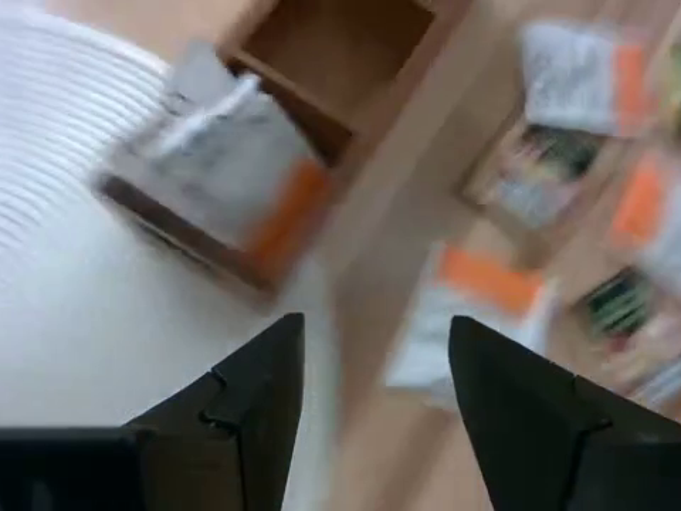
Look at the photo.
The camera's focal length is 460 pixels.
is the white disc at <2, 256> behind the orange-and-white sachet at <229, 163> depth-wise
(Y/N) Y.
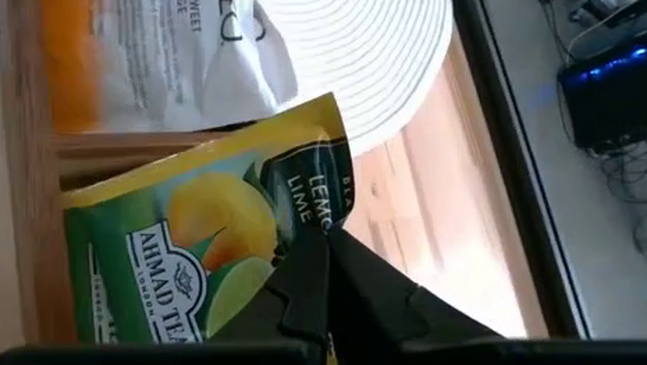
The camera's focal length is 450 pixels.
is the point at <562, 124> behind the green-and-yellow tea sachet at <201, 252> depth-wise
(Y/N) Y.
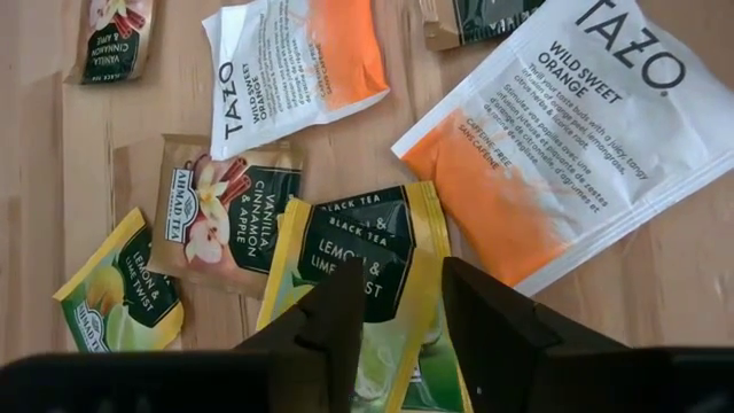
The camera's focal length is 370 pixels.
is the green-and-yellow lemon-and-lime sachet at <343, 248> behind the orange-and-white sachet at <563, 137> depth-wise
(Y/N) Y.
